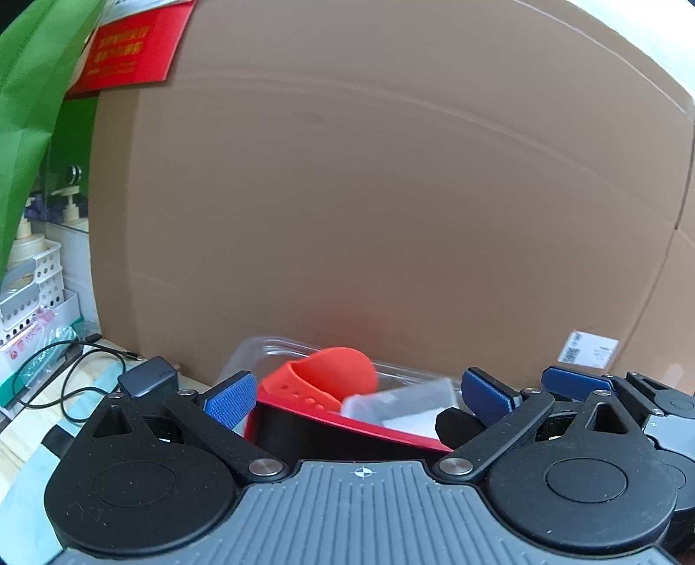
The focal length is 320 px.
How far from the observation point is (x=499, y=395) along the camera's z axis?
0.10 meters

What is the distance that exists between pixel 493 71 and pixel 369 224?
173 mm

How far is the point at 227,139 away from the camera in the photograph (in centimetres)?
24.7

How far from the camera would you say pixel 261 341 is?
11.49 inches

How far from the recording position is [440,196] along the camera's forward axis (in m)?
0.25

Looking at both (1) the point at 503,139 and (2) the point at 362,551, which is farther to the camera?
(1) the point at 503,139

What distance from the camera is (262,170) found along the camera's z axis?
0.840 feet

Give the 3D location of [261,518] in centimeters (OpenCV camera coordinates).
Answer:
(-1.7, 3.9, 4.5)

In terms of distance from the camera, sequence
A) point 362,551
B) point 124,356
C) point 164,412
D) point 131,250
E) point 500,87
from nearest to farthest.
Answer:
point 362,551, point 164,412, point 500,87, point 131,250, point 124,356

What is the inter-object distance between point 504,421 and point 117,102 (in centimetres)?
42.3

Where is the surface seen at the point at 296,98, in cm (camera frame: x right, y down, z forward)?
(-5.3, -16.3, 22.9)

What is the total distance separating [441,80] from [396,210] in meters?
0.12

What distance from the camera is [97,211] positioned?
28.6 centimetres

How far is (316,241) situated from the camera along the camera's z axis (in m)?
0.28

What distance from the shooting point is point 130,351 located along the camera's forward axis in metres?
0.36

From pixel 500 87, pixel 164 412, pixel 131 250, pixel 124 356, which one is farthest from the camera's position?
pixel 124 356

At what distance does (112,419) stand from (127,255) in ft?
1.04

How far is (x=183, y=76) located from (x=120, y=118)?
0.10m

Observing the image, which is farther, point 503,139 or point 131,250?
point 131,250

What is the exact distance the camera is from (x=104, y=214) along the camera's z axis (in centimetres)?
28.7

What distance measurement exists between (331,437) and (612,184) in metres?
0.32

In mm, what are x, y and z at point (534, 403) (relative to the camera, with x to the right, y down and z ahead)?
(53, 33, 85)
